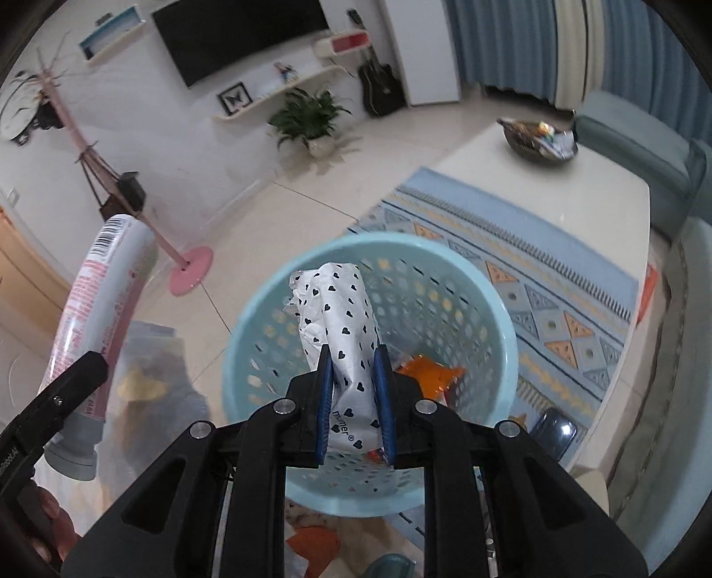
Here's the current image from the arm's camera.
In the actual world, point x=380, y=488 is how far from point x=453, y=366?
~0.197 metres

How far away from the viewer does point x=453, y=366 sit?
~0.320 metres

Give the depth of point x=316, y=387 relative to the camera.
~0.089 metres

Estimate how far from the lens point x=209, y=84 is.
~1.078 metres

Looking at this photo, what's the depth of point x=209, y=258?
~1.407 metres

What's the range from the camera to point x=503, y=204?
~0.584 metres

Which of point x=380, y=488 and point x=503, y=103 is at the front, depth-wise?
point x=380, y=488

